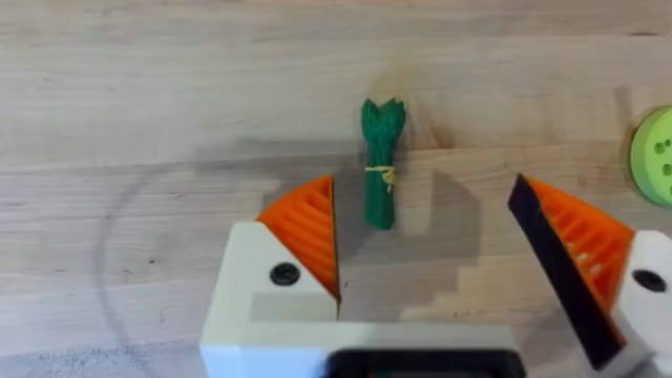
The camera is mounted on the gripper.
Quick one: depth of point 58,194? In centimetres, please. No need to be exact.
19 centimetres
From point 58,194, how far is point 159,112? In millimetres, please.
64 millimetres
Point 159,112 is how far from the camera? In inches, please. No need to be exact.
8 inches
